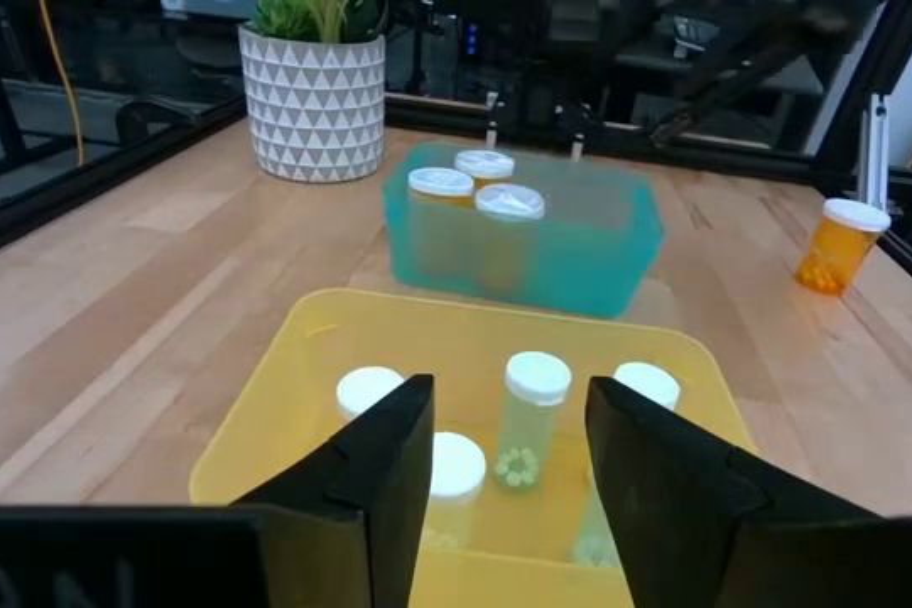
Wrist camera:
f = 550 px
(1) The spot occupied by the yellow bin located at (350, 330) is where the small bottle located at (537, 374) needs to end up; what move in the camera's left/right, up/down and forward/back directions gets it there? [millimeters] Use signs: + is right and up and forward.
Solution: (-85, 17, 37)
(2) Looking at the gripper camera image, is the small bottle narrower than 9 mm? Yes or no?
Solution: No
